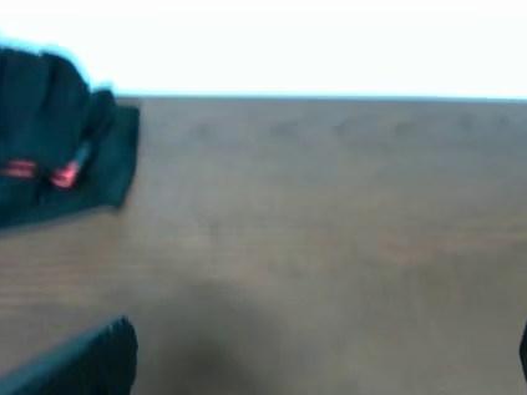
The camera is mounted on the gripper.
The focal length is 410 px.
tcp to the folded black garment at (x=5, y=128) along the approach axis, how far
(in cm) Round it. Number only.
27
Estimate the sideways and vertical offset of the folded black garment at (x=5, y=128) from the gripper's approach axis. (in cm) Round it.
28 to the left / 4 down
